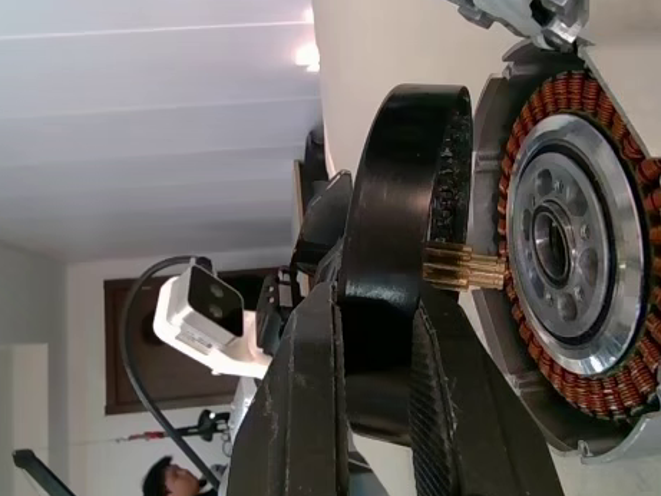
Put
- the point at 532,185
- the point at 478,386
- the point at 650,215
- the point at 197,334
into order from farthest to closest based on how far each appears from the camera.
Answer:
the point at 197,334, the point at 532,185, the point at 650,215, the point at 478,386

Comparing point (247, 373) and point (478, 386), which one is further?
point (247, 373)

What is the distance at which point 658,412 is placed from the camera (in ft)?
0.322

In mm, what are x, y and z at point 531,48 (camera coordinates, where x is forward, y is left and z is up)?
(129, -46, 46)

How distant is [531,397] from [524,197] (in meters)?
0.054

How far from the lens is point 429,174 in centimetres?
9.6

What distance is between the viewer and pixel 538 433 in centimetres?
6.9

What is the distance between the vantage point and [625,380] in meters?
0.114

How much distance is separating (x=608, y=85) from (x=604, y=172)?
0.020 m

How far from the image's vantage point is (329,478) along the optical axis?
0.205 ft

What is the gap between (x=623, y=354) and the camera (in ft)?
0.372

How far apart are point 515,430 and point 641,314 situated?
0.174ft

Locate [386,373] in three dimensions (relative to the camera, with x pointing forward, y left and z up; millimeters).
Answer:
(94, -9, -20)

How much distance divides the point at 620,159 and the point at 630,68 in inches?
0.68

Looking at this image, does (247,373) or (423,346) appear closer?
(423,346)

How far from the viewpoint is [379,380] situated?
0.308ft

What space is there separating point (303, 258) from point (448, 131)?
23.0 cm

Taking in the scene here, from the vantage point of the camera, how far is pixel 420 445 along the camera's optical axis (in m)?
0.079

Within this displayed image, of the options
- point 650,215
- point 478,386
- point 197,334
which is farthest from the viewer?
point 197,334

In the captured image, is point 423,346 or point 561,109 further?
point 561,109

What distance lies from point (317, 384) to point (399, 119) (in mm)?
52

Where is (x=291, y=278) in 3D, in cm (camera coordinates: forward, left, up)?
(32.2, 2.2, -1.7)

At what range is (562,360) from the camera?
13.6 centimetres
